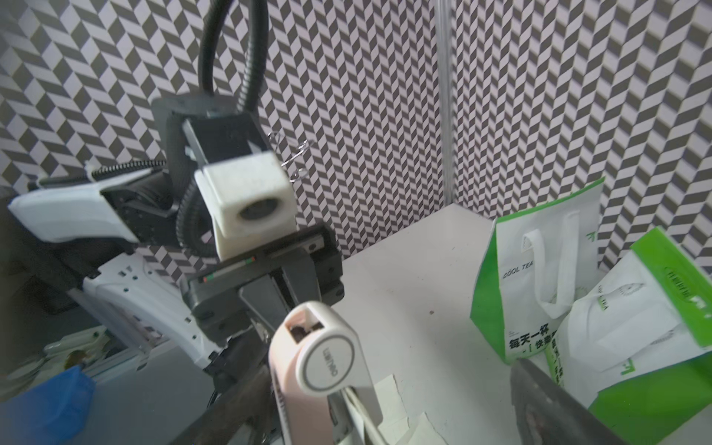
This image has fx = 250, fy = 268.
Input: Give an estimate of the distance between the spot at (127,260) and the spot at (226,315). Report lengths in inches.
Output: approximately 12.7 inches
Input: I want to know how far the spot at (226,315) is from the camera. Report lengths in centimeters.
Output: approximately 16.0 centimeters
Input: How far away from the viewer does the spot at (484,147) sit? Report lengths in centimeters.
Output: approximately 73.4 centimeters
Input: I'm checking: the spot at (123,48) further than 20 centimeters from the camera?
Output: yes
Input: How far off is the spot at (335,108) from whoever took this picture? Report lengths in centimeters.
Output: approximately 63.7 centimeters
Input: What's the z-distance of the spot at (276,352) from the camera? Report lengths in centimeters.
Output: approximately 9.4 centimeters
